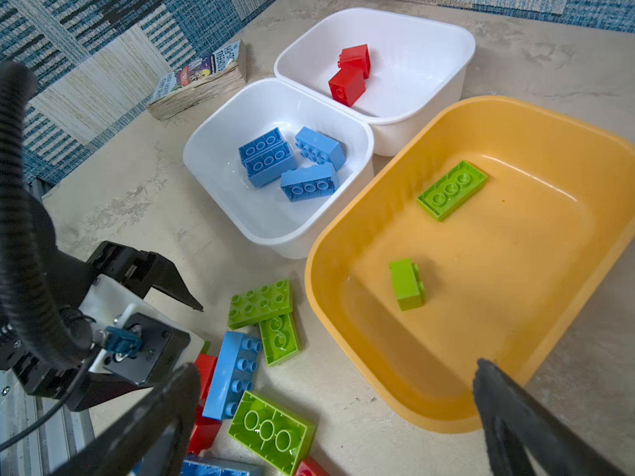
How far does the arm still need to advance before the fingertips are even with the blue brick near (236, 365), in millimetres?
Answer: 108 millimetres
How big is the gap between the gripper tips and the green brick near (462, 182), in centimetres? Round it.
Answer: 25 centimetres
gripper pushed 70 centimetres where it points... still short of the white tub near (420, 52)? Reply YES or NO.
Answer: NO
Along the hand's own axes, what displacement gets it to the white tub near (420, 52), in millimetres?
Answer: 117 millimetres right, 107 millimetres up and 368 millimetres forward
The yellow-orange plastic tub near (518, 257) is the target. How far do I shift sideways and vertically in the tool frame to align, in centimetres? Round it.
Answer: 16 centimetres right and 5 centimetres down
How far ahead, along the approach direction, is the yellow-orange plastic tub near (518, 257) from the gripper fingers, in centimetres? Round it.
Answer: 14 centimetres
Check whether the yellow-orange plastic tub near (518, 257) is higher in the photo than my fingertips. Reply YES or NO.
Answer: YES
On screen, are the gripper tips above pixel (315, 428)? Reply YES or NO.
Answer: YES
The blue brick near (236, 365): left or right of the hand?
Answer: Left
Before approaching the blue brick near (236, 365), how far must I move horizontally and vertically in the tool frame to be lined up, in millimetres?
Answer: 86 millimetres left and 130 millimetres down
